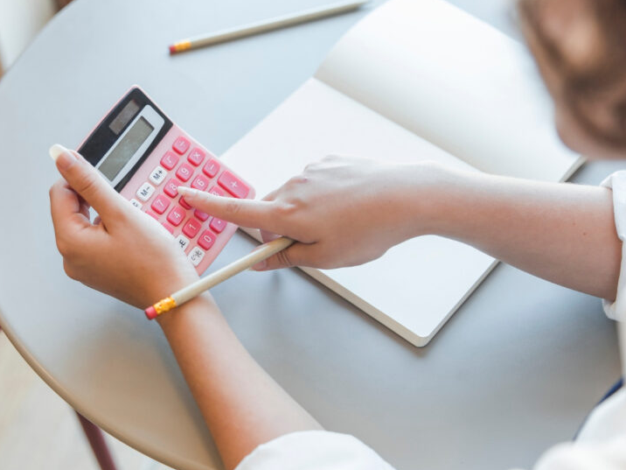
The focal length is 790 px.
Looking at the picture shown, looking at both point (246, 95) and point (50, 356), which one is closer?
point (50, 356)

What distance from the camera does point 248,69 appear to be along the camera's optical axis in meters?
0.80

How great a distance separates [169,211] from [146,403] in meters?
0.16

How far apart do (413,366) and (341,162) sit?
0.58ft

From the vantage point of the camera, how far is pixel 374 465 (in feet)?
1.75

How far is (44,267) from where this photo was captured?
0.66 metres

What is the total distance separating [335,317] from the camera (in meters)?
0.65

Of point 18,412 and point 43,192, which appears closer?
point 43,192

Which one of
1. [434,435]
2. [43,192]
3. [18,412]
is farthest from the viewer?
[18,412]

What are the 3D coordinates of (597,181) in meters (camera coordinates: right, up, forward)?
(0.26, 0.05, 0.74)

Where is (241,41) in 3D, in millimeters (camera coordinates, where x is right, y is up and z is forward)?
(-74, 201, 823)

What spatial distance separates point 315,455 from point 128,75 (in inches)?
17.2

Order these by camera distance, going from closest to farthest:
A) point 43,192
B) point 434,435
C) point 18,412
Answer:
point 434,435 < point 43,192 < point 18,412

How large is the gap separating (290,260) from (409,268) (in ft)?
0.34

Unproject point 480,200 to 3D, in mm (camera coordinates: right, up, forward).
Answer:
(137, 28, 656)

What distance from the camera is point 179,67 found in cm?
79

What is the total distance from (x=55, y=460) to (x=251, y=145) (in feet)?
2.35

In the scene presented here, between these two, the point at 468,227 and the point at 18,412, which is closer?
the point at 468,227

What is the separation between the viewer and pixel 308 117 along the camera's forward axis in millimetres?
755

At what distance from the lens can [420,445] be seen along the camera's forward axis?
1.93 feet

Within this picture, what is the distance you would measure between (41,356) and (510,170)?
0.44 metres

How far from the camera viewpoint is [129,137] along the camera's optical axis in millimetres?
659

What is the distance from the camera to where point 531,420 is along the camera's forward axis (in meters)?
0.60
